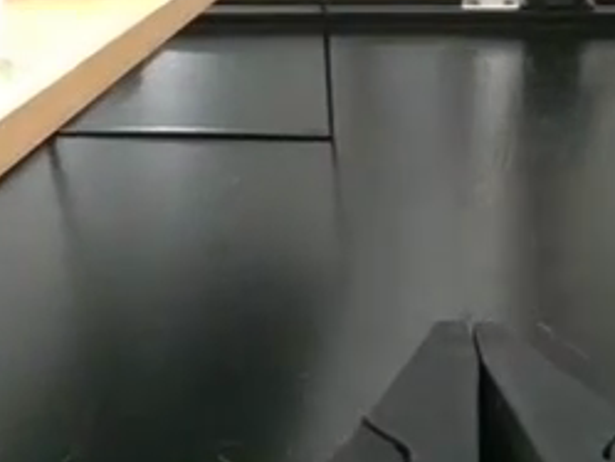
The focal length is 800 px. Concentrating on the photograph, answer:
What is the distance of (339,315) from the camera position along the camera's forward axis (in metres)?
0.361

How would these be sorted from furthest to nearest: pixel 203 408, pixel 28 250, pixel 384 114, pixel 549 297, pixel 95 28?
pixel 384 114
pixel 28 250
pixel 549 297
pixel 203 408
pixel 95 28

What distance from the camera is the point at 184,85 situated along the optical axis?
2.098 feet

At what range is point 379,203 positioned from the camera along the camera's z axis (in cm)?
44.7

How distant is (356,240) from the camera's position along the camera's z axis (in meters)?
0.415

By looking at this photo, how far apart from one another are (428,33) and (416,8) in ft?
0.130

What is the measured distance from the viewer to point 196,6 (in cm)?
30.1

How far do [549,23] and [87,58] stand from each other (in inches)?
21.97

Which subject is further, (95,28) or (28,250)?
(28,250)

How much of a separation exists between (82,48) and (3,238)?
0.247 meters

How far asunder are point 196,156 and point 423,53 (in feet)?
0.791

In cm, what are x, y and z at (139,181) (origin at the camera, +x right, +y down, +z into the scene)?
(-9.9, -3.0, 49.7)

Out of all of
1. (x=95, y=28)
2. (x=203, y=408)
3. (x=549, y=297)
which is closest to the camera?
(x=95, y=28)

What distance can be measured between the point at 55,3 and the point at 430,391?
0.775ft

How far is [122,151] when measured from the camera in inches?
21.23

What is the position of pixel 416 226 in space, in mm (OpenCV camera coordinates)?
(59, -3, 421)

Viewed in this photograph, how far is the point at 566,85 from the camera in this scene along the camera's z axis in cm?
57.6

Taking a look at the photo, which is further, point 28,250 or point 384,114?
point 384,114

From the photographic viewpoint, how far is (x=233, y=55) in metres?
0.691

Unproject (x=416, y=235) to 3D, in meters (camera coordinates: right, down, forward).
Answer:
(0.057, 0.003, 0.411)

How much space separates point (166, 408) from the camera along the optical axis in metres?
0.320

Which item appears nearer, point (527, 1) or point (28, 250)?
point (28, 250)

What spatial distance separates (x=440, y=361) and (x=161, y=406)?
247 millimetres
